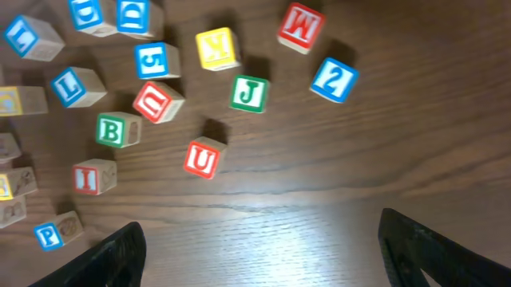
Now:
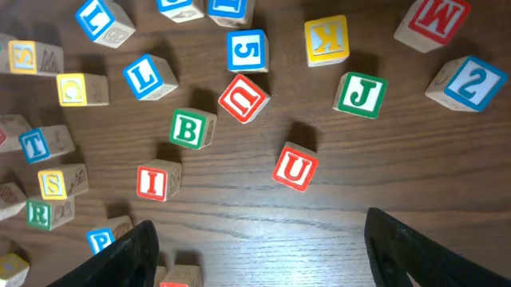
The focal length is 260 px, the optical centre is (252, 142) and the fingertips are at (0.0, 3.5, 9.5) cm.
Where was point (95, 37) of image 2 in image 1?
[23, 53]
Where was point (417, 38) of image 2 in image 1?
[290, 43]
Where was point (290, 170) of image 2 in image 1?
[197, 161]
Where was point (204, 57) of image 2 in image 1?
[126, 66]
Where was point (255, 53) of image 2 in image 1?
[160, 62]
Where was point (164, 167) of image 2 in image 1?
[96, 164]
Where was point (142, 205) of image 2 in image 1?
[86, 200]
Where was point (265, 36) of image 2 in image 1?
[170, 47]
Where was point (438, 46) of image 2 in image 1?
[308, 49]
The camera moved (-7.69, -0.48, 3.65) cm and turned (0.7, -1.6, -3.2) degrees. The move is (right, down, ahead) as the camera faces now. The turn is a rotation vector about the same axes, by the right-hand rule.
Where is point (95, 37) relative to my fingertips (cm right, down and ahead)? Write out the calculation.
Same point in image 1: (23, 53)
Lens distortion: small
With the camera's turn undone = (23, 53) rotated by (-0.7, 1.6, 3.2) degrees = (42, 46)
Disparity in x = 42 - 95 = -53 px
Pixels from centre = 42 - 252 = -210 px
Depth = (focal length * move right - pixels from centre * move ahead) / disparity = (260 * (-7.69) - (-210) * 3.65) / (-53) = (-1999.4 - (-766.5)) / (-53) = -1232.9 / (-53) = 23.3 cm
Right of the camera: about -14.3 cm
Down from the camera: about -9.5 cm
Offset = (right, down, depth) - fingertips = (-14.3, -9.5, 23.3) - (0.0, 3.5, 9.5) = (-14.3, -13.0, 13.8) cm
Would closing now pinch that exact spot? no
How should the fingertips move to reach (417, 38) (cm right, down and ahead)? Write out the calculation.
Same point in image 1: (290, 43)
Lens distortion: small
With the camera's turn undone = (290, 43) rotated by (-0.7, 1.6, 3.2) degrees = (303, 49)
Disparity in x = 303 - 417 = -114 px
Pixels from centre = 303 - 252 = 51 px
Depth = (focal length * move right - pixels from centre * move ahead) / disparity = (260 * (-7.69) - 51 * 3.65) / (-114) = (-1999.4 - 186.15) / (-114) = -2185.55 / (-114) = 19.2 cm
Right of the camera: about 12.3 cm
Down from the camera: about -7.8 cm
Offset = (right, down, depth) - fingertips = (12.3, -7.8, 19.2) - (0.0, 3.5, 9.5) = (12.3, -11.3, 9.7) cm
Would closing now pinch that exact spot? no
